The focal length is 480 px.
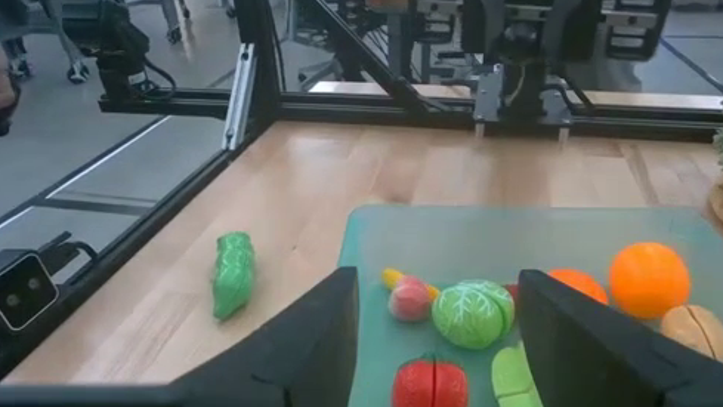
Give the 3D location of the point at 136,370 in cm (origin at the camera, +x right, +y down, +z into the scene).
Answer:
(-15.0, 11.2, 32.5)

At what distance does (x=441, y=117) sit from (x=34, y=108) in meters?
3.831

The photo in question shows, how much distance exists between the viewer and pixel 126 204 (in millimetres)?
2239

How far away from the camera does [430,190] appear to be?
20.26 inches

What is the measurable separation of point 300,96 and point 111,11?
10.93 inches

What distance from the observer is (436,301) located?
1.053 ft

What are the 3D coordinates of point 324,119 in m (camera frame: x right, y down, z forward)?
(-0.051, -0.120, 0.695)

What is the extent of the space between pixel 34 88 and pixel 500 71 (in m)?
4.410

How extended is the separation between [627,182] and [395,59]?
151.9 centimetres

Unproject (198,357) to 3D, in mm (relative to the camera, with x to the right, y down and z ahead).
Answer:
(-111, 106, 332)

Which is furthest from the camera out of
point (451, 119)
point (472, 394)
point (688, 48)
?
point (688, 48)

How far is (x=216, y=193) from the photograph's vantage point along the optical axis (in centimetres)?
53.8

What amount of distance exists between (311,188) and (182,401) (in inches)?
19.71

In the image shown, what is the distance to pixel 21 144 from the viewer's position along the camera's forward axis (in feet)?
9.767

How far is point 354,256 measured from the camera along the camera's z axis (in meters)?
0.356

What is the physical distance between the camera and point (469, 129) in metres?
0.646

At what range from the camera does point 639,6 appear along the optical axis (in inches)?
13.20

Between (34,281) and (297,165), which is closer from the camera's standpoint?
(34,281)

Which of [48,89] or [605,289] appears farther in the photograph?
[48,89]

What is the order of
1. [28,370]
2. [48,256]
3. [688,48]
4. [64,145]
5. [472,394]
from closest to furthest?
[472,394] < [28,370] < [48,256] < [64,145] < [688,48]

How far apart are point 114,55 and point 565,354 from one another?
0.803 meters

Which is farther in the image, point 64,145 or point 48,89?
point 48,89

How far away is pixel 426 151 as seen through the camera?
59.5cm
